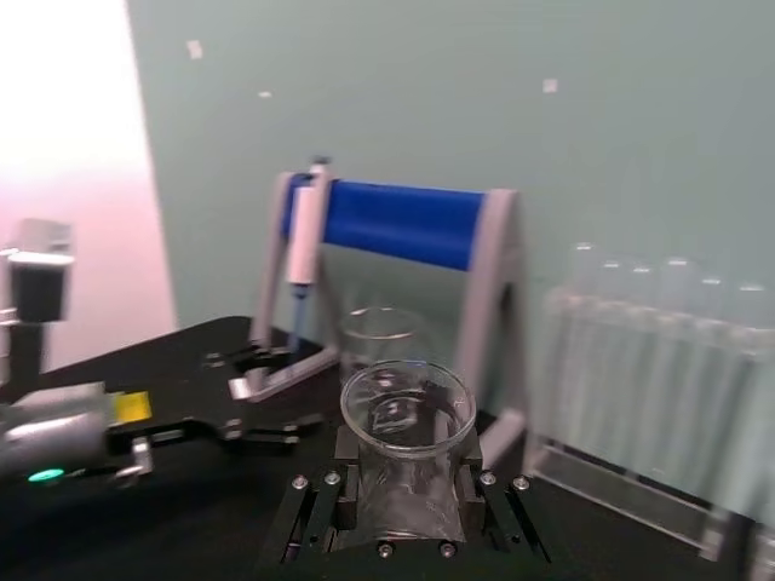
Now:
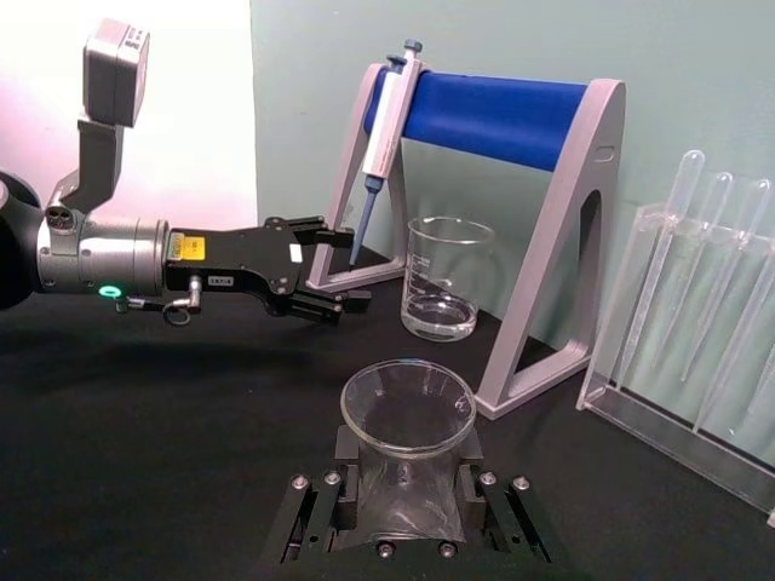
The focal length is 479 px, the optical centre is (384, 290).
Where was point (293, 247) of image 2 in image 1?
[237, 383]
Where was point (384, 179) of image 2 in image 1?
[310, 285]
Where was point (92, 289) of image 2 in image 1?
[25, 478]
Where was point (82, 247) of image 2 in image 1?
[10, 438]
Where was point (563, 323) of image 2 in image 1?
[498, 393]
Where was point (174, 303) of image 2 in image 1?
[123, 472]
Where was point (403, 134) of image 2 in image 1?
[323, 241]
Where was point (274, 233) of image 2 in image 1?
[215, 370]
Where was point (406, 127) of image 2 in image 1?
[325, 235]
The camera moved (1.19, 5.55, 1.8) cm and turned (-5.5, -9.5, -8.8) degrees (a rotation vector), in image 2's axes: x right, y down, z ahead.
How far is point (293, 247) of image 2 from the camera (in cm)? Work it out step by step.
Match in image 1: (237, 383)
Lens distortion: small
With the camera's turn undone = (237, 383) rotated by (5.5, 9.5, 8.8) degrees = (313, 317)
Parallax in y = 317 - 247 = 70 px
Pixels from centre = 317 - 290 = 27 px
Depth = (focal length * move down - pixels from centre * move ahead) / parallax = (479 * 5.55 - 27 * 1.8) / 70 = (2658.45 - 48.6) / 70 = 2609.85 / 70 = 37.3 cm
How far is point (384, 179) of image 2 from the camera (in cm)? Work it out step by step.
Match in image 1: (310, 285)
Lens distortion: small
With the camera's turn undone = (310, 285) rotated by (5.5, 9.5, 8.8) degrees = (395, 234)
Parallax in y = 234 - 179 = 55 px
Pixels from centre = 234 - 290 = -56 px
Depth = (focal length * move down - pixels from centre * move ahead) / parallax = (479 * 5.55 - (-56) * 1.8) / 55 = (2658.45 - (-100.8)) / 55 = 2759.25 / 55 = 50.2 cm
